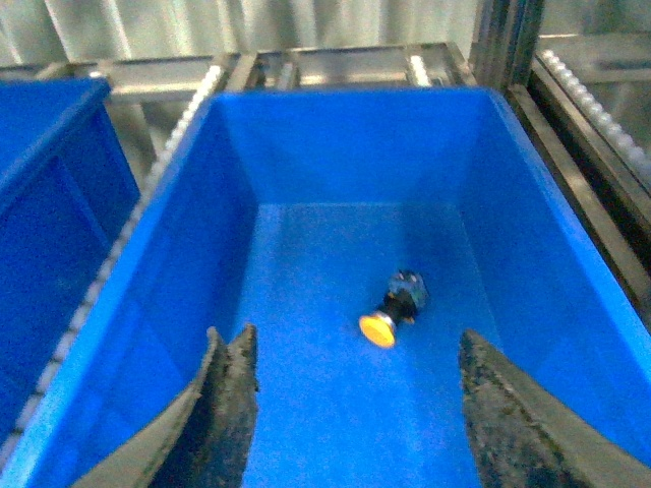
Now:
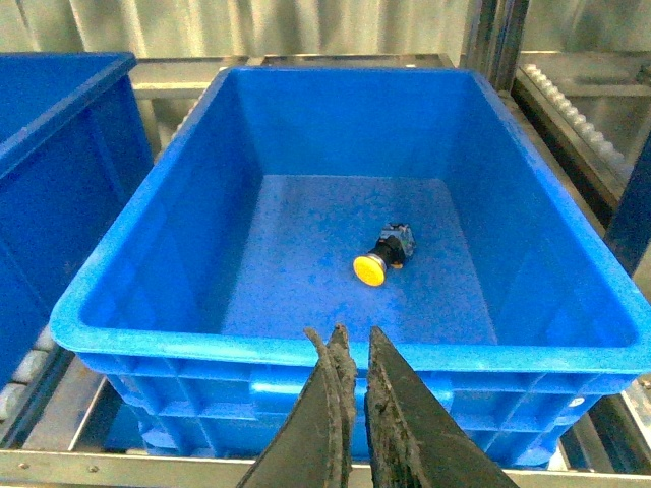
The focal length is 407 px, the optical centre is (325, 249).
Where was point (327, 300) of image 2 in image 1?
[330, 368]
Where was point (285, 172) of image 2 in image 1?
[281, 201]
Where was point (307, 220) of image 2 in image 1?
[308, 260]
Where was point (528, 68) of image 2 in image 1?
[545, 55]
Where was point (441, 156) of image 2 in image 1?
[453, 180]
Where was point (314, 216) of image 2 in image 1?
[315, 256]
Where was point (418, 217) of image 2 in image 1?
[429, 254]
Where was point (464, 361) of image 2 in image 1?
out of view
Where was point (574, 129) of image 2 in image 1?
[598, 135]
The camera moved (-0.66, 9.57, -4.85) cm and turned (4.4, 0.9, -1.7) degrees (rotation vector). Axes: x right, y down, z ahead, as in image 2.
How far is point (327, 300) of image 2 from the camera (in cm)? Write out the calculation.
Match in image 1: (330, 368)
Lens distortion: small
Corrected for the turn = (330, 368) rotated by (-4.4, -0.9, 1.7) degrees = (320, 403)
Parallax in y = 403 - 300 = 103 px
Pixels from centre = 403 - 249 = 154 px
Depth = (focal length · move down - pixels from centre · move ahead) / parallax = (407 · 9.57 - 154 · (-4.85)) / 103 = (3894.99 - (-746.9)) / 103 = 4641.89 / 103 = 45.1 cm
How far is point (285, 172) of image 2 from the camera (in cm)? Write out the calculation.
Match in image 1: (281, 201)
Lens distortion: small
Corrected for the turn = (281, 201) rotated by (-4.4, -0.9, 1.7) degrees = (276, 231)
Parallax in y = 231 - 172 = 59 px
Pixels from centre = 231 - 249 = -18 px
Depth = (focal length · move down - pixels from centre · move ahead) / parallax = (407 · 9.57 - (-18) · (-4.85)) / 59 = (3894.99 - 87.3) / 59 = 3807.69 / 59 = 64.5 cm
